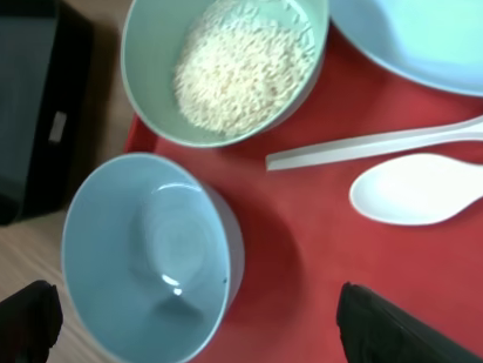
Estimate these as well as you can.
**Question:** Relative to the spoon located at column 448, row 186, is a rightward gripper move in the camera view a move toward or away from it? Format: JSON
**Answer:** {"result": "toward"}

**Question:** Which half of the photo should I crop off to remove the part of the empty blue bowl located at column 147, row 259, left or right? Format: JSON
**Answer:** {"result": "left"}

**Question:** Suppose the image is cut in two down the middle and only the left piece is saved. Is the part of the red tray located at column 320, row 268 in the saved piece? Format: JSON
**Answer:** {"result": "no"}

